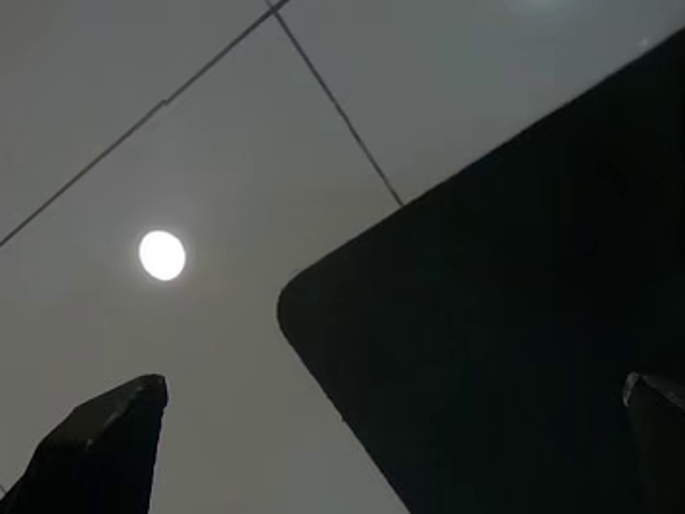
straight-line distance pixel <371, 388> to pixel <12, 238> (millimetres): 434
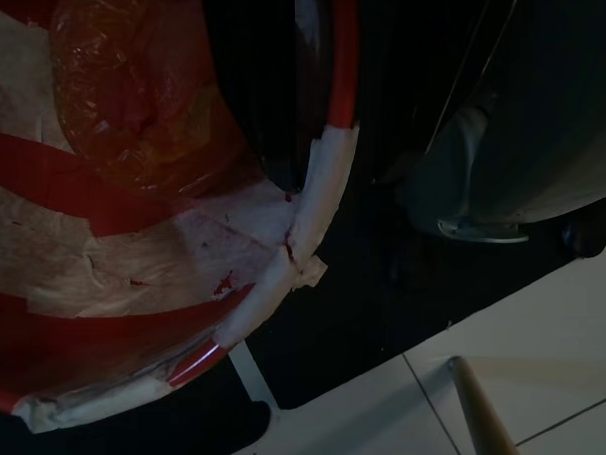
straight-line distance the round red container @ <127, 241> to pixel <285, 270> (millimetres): 96
